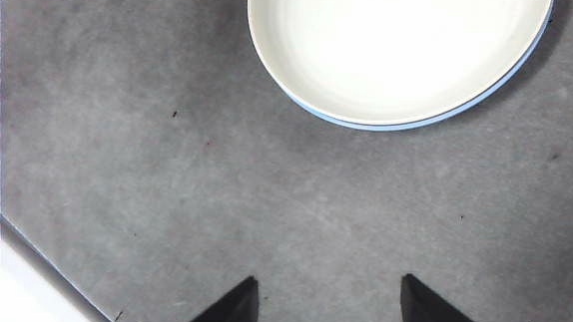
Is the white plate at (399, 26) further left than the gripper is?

No.

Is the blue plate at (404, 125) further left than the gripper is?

No.

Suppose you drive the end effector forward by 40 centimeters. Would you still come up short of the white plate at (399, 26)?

No.

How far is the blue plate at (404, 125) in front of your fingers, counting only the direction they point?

17.8 centimeters ahead.

